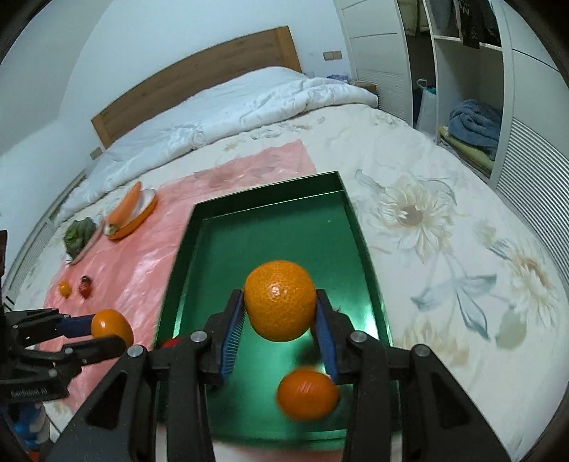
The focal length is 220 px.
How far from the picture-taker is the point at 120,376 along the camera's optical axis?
1.93 inches

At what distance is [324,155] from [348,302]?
0.30 meters

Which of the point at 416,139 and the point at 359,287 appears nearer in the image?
the point at 359,287

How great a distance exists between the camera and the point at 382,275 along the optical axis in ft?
0.65

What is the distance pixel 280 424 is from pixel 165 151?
837mm

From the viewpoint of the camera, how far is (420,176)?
0.939 feet

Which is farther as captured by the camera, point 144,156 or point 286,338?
point 144,156

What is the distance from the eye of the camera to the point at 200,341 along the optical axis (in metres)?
0.07

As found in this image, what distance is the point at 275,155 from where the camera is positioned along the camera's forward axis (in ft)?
1.38

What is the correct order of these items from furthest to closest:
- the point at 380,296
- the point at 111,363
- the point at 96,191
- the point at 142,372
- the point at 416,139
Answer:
the point at 96,191 → the point at 416,139 → the point at 111,363 → the point at 380,296 → the point at 142,372

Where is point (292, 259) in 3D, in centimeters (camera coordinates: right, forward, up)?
(1.6, 24.3, -2.3)

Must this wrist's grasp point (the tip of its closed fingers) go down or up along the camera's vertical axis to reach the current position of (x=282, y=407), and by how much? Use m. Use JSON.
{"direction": "down", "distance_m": 0.084}

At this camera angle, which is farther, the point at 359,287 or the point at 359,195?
the point at 359,195

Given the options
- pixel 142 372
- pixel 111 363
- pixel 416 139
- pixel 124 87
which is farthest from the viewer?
pixel 124 87

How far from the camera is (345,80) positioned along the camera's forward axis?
1441 mm

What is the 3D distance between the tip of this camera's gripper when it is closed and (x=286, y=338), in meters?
0.03

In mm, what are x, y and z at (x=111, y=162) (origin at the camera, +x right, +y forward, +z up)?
(-1071, 1042, 483)

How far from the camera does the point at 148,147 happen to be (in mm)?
884

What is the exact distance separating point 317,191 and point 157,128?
4.112 ft

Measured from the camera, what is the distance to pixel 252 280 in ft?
0.37

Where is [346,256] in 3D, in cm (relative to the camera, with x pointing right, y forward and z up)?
(7.3, 22.5, -1.9)

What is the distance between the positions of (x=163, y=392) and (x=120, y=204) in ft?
1.48

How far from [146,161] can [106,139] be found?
139.0 centimetres

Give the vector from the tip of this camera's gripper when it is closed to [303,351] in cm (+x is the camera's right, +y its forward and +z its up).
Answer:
(2.1, 4.3, -6.2)

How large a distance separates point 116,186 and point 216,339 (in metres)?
0.95

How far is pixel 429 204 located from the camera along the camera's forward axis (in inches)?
9.52

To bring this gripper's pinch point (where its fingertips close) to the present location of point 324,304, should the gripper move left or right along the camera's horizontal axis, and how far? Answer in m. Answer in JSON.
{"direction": "right", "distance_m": 0.021}
